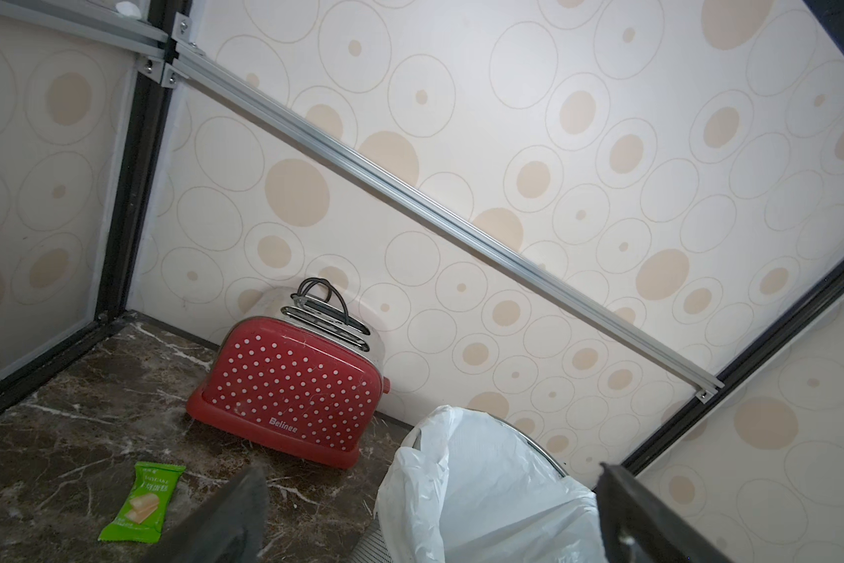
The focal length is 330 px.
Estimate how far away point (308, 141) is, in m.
0.507
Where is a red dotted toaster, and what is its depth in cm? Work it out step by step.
Pixel: (291, 391)
Endpoints: (227, 334), (377, 401)
Apparent size = √((377 - 227)² + (401 - 334)²) = 164 px
True size ≈ 24.0 cm
Distance = focal length · true size / apparent size = 330 · 24.0 / 164 = 48.3 cm
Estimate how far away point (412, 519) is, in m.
0.251
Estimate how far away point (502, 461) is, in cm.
43.6
